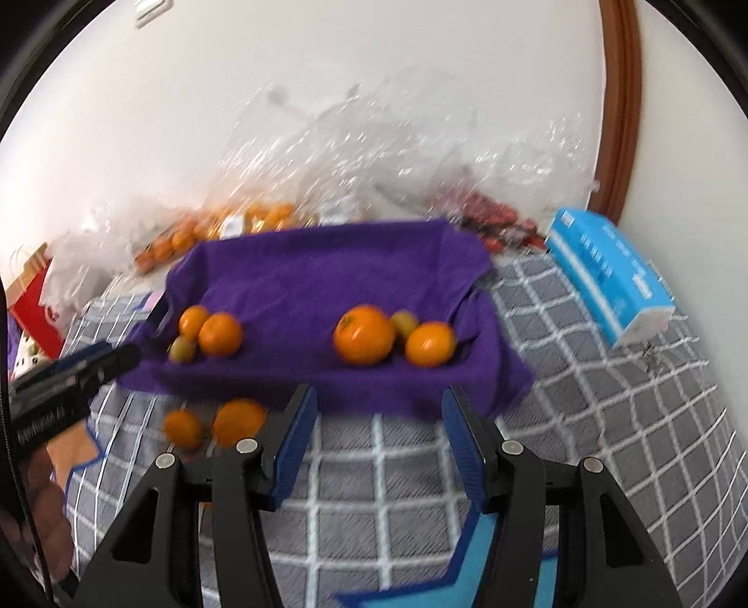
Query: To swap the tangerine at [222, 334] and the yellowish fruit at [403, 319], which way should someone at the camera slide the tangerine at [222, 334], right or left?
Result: right
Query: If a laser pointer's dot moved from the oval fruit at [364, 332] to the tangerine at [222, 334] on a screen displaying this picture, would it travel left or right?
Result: left
